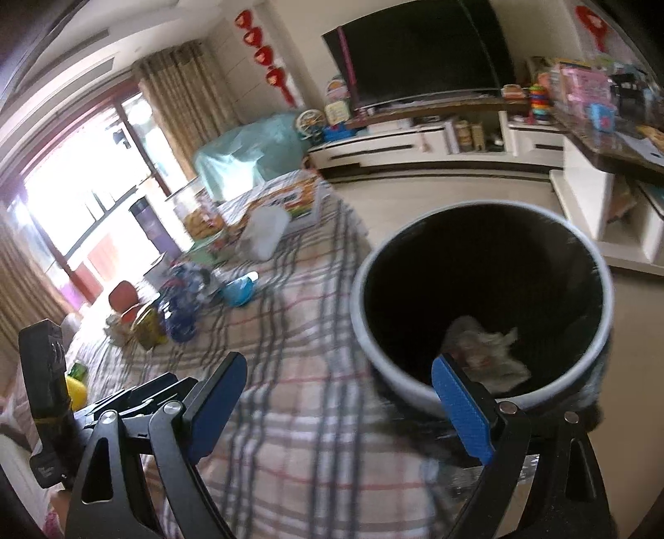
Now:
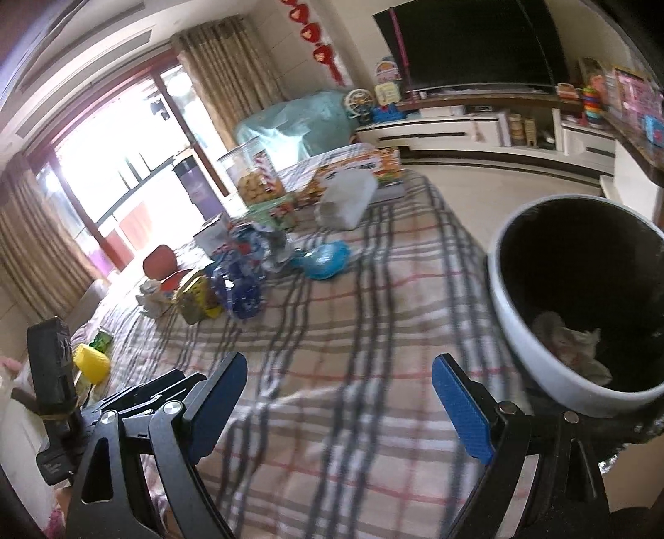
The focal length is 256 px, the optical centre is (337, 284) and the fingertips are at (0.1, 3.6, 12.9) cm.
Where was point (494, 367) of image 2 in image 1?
[349, 373]
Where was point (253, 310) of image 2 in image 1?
[189, 335]
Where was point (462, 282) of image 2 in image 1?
[333, 302]
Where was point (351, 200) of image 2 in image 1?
[264, 235]
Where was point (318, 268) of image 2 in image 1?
[233, 298]
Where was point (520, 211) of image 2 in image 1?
[405, 228]
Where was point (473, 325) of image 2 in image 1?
[335, 338]
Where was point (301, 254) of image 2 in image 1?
[225, 286]
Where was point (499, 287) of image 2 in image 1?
[358, 304]
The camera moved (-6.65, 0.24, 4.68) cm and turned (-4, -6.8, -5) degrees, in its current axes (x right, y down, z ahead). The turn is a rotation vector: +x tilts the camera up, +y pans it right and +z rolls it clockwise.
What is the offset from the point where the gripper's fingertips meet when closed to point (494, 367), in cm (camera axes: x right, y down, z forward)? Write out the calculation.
Match in image 1: (349, 373)
Lens distortion: too large to triangulate
Depth ≈ 12.2 cm
Right of the camera ≈ 9.1 cm
Down from the camera ≈ 4.8 cm
Offset = (right, down, depth) - fingertips = (9.1, 4.8, 12.2) - (0.1, 3.6, 12.9) = (9.0, 1.2, -0.7) cm
Between the fingers? no
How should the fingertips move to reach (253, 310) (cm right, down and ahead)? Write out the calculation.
Match in image 1: (189, 335)
Lens distortion: too large to triangulate
Depth ≈ 24.1 cm
Right of the camera ≈ -8.2 cm
Down from the camera ≈ 2.5 cm
Offset = (right, down, depth) - fingertips = (-8.2, 2.5, 24.1) - (0.1, 3.6, 12.9) = (-8.3, -1.1, 11.2) cm
Between the fingers? no
